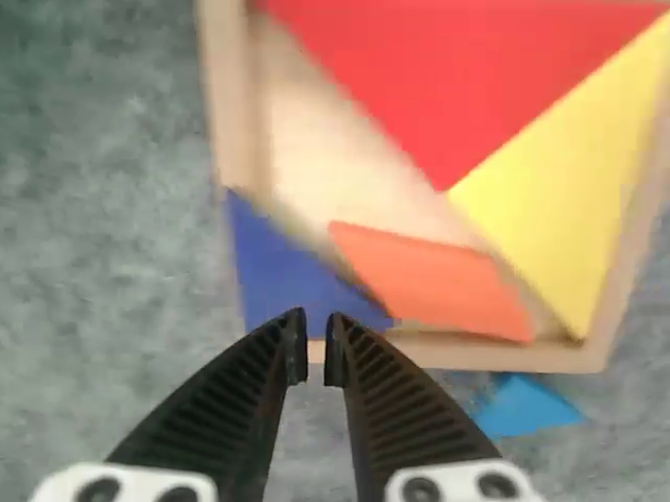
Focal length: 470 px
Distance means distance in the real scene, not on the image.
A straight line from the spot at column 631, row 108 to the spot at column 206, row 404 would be 13 centimeters long.
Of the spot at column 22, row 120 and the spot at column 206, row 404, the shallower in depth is the spot at column 206, row 404.
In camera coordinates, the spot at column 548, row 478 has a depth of 20 centimeters.
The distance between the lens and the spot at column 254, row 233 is 14 centimeters.
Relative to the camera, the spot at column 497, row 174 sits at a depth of 13 centimeters.
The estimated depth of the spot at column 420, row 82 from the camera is 12 centimeters.
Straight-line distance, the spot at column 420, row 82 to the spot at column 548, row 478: 18 centimeters.
